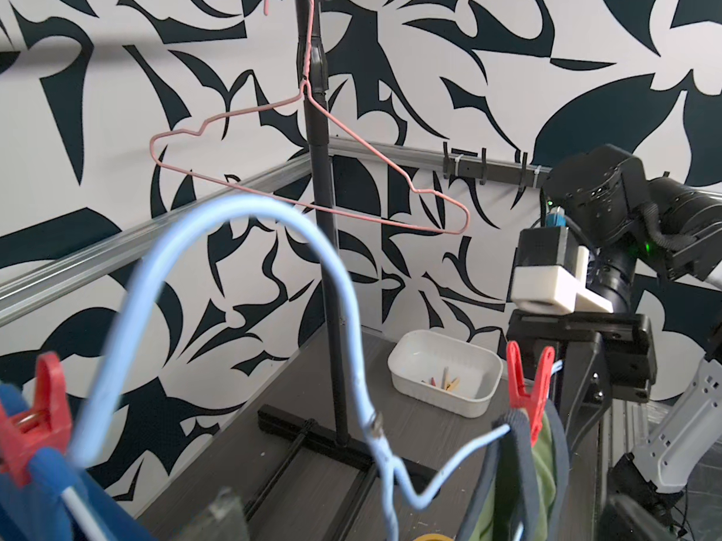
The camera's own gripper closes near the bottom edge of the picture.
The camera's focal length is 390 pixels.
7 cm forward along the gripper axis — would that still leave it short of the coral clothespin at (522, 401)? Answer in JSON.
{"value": true}
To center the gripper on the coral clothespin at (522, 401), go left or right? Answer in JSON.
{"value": "right"}
